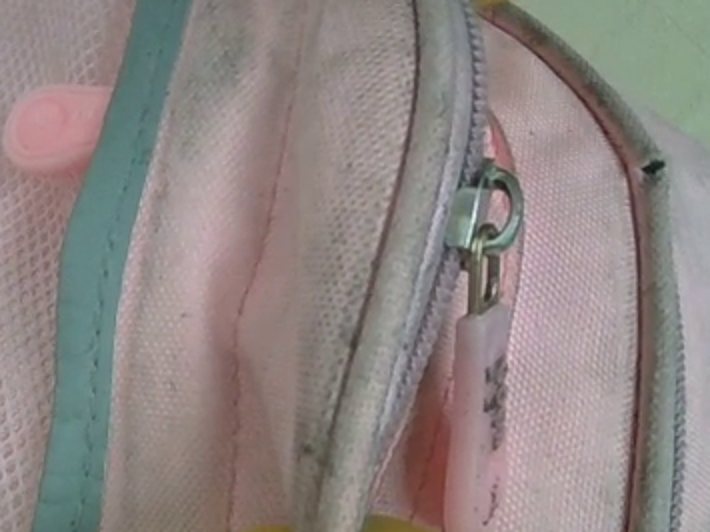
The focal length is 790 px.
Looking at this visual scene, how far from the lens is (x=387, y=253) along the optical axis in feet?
0.29

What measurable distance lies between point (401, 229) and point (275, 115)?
3.9cm

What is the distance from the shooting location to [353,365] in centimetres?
8.4

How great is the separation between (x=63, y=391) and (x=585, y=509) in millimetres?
77

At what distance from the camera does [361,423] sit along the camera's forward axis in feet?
0.27

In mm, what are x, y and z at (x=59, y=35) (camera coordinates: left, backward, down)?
(53, -137, -41)

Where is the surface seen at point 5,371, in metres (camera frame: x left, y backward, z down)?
(0.055, -0.121, 0.017)

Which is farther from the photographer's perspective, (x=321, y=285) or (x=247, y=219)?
(x=247, y=219)

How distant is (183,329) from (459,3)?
0.06 m

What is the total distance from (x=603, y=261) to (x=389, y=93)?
0.04m

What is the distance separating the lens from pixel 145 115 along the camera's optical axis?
0.12 m

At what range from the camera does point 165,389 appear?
11.5cm

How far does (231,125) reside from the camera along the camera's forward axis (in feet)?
0.40

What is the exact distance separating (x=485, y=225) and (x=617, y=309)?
0.03m

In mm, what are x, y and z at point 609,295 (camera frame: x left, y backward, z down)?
(-37, -116, 4)

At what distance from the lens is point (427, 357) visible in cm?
9.3

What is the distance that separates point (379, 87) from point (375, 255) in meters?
0.02

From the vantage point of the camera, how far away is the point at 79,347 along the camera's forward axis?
11.7 cm

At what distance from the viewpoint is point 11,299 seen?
123mm
